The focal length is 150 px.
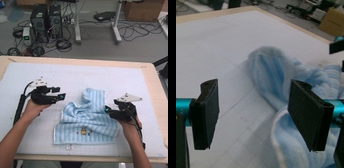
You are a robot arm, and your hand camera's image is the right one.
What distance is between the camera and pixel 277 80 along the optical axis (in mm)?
230

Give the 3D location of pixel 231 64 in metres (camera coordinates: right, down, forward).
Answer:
(-0.050, -0.034, 0.262)

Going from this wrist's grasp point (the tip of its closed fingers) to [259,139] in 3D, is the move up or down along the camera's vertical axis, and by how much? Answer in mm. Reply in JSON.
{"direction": "down", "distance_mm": 55}

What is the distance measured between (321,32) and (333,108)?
3080 mm

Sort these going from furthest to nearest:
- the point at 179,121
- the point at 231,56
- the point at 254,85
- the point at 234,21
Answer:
the point at 234,21 → the point at 231,56 → the point at 254,85 → the point at 179,121

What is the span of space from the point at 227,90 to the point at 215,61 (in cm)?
6.8

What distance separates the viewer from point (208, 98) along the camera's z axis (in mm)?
75

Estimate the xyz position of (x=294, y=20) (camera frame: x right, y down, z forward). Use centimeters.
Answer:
(63.4, -118.6, 294.9)

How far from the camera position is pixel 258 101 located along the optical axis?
218 millimetres

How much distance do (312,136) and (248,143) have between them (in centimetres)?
10.2

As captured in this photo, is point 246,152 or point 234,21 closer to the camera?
point 246,152

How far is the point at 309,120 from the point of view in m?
0.082

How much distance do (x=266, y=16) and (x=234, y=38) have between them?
242mm

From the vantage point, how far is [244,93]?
220 mm

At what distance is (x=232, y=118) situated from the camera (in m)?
0.182

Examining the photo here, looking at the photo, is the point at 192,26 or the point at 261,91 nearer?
the point at 261,91

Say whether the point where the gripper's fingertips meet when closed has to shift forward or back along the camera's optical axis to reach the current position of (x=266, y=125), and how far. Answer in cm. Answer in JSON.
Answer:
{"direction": "forward", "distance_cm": 7.7}

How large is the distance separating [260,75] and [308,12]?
138.97 inches

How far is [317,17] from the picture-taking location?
10.191ft

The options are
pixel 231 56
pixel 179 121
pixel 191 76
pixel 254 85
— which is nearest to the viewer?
pixel 179 121

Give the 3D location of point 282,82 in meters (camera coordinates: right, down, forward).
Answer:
(0.031, -0.003, 0.229)

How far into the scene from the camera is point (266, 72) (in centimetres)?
23.2

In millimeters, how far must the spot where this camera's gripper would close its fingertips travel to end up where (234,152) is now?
76

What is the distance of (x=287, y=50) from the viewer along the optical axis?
1.215 feet

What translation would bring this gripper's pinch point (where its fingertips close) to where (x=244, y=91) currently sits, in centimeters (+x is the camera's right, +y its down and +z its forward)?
(-1.7, 0.4, 10.9)

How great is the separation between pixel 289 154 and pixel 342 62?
0.181 metres

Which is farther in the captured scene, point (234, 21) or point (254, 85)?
point (234, 21)
